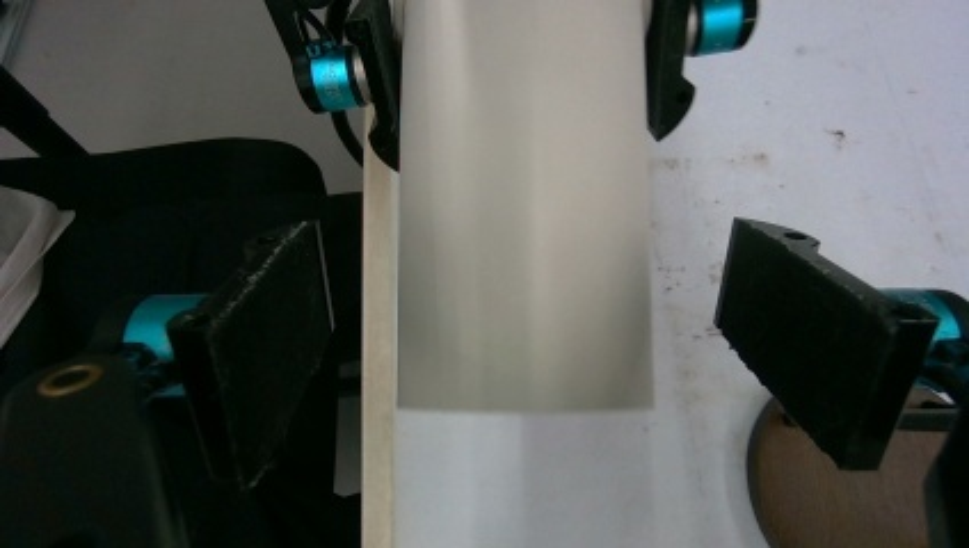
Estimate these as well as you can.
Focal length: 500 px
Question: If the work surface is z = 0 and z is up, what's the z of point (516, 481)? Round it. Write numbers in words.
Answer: zero centimetres

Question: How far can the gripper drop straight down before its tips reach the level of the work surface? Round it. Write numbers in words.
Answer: fourteen centimetres

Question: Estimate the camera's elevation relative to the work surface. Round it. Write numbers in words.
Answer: twenty-five centimetres

